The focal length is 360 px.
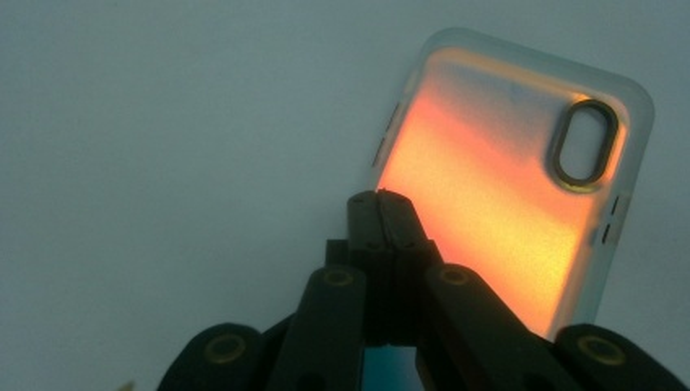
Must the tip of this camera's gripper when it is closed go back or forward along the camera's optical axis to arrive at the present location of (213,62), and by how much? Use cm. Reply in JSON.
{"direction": "forward", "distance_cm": 2.1}

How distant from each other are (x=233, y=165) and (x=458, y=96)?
84 mm

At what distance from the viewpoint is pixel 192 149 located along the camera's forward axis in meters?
0.13

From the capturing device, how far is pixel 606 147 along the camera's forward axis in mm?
122

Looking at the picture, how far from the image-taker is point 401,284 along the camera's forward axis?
0.244 feet

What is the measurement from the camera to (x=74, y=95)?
133 millimetres

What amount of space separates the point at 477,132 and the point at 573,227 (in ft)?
0.15

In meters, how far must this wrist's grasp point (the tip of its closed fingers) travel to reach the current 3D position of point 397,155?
0.03

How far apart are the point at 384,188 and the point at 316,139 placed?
0.03 m

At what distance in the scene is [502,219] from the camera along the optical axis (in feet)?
0.39

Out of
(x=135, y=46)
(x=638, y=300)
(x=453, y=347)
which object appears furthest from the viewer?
(x=135, y=46)

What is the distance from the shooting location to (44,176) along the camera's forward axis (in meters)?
0.13

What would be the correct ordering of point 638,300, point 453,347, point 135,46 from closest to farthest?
1. point 453,347
2. point 638,300
3. point 135,46

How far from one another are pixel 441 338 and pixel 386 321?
16 mm

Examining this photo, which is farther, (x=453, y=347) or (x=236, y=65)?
(x=236, y=65)

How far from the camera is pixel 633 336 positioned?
0.11 meters

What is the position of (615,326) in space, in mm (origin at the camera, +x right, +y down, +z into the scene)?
(85, 41, 110)

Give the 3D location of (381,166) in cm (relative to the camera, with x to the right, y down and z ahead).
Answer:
(1.3, -1.0, 12.3)

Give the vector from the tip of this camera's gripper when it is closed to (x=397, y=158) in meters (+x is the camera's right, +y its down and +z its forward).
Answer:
(0.010, -0.019, 0.011)

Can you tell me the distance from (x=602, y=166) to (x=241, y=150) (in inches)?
4.94

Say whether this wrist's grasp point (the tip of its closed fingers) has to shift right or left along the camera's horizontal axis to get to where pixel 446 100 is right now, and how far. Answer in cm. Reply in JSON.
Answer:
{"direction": "right", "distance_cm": 2.8}

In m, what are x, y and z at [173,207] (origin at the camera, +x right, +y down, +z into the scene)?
(-0.060, 0.004, 0.123)

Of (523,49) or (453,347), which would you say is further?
(523,49)

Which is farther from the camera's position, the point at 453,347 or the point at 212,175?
the point at 212,175

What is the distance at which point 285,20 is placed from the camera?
0.445 ft

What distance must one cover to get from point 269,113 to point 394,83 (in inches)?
1.85

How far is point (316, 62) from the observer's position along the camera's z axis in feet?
0.43
